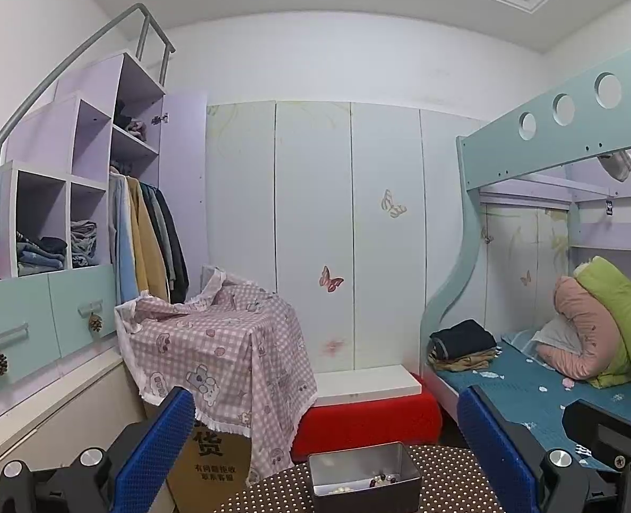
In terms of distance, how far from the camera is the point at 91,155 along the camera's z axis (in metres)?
1.024

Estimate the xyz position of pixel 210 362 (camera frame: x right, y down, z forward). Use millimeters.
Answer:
(-313, 305, 899)

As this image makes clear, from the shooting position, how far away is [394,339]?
1731 mm

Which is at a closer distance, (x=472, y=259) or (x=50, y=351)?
(x=50, y=351)

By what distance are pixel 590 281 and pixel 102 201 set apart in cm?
217.6

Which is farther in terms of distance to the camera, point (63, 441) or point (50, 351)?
point (50, 351)

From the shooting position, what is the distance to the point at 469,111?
174.5 cm

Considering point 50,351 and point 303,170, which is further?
point 303,170

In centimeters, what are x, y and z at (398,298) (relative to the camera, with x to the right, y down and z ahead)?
(44.7, 22.3, 172.7)

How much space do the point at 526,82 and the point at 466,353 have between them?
6.460 feet

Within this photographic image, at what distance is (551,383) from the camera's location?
113.4cm

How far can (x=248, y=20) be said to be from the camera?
164.7cm

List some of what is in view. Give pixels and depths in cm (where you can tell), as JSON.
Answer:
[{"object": "red bench", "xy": [370, 420], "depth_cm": 135.3}, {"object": "cardboard box", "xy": [213, 465], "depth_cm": 94.0}, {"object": "grey metal box", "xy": [363, 484]}, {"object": "low cabinet", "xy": [17, 452]}, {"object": "pink checked cloth", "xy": [221, 345], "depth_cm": 90.8}]

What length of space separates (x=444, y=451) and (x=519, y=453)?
0.523m

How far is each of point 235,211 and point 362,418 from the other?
46.93 inches

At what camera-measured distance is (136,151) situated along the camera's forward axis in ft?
4.580

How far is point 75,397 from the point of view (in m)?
0.610

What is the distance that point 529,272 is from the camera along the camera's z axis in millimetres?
1757
